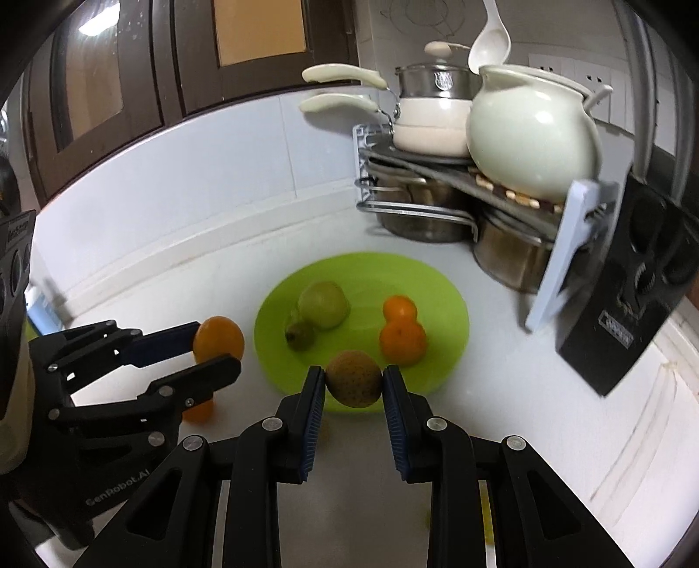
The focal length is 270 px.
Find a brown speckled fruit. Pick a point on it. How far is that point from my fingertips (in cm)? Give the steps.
Where the fingertips would meet: pixel (355, 374), depth ~ 12.9 cm
Brown speckled fruit: pixel (355, 377), depth ~ 11.3 cm
Ahead = object depth - fingertip depth = 11.3 - 12.9 = -1.6 cm
Right of the fingertips ~ 0.0 cm
Down from the fingertips ~ -0.3 cm
Straight-line distance = sqrt(ahead**2 + right**2 + down**2) = sqrt((-1.6)**2 + 0.0**2 + (-0.3)**2) = 1.6 cm
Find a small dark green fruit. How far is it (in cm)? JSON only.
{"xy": [299, 334], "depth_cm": 24.7}
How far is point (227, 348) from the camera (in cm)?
13.8
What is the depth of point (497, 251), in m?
0.296
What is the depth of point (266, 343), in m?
0.254
